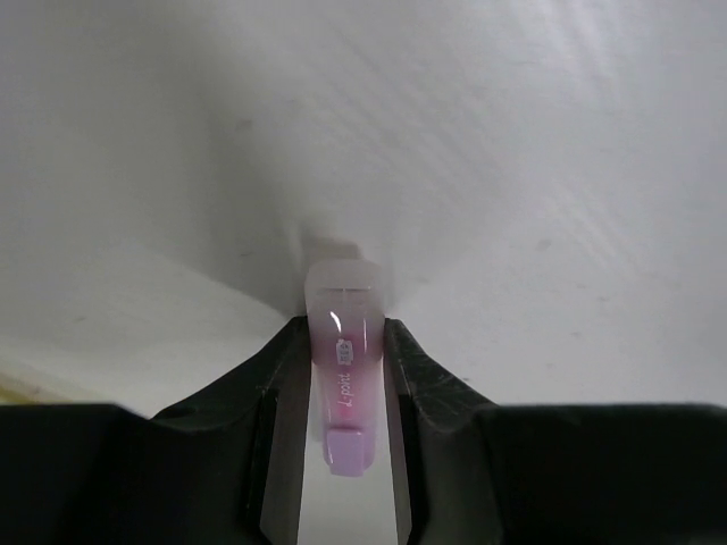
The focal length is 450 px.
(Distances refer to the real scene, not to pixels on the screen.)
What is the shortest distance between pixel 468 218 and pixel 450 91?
1.54 inches

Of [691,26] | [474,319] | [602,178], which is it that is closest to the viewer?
[691,26]

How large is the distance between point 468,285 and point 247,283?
0.073 meters

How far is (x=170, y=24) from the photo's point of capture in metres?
0.088

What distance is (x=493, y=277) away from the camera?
0.494 feet

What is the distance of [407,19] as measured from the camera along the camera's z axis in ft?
0.305

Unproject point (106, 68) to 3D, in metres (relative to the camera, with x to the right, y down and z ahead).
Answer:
(-0.054, -0.044, 0.091)

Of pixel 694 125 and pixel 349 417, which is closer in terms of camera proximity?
pixel 694 125

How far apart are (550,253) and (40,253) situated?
15.1cm

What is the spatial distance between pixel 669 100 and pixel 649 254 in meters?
0.058

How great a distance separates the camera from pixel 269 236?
126mm

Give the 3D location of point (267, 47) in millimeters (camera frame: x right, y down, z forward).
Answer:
(-21, -49, 93)

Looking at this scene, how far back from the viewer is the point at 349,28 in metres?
0.093

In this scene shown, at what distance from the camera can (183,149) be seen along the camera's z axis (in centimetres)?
10.5

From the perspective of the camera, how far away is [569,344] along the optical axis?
184 millimetres

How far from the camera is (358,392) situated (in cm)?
15.9

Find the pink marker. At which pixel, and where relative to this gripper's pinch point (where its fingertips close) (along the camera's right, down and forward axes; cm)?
[344, 363], offset (-0.2, 1.3, 0.1)

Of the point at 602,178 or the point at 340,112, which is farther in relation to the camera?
the point at 602,178
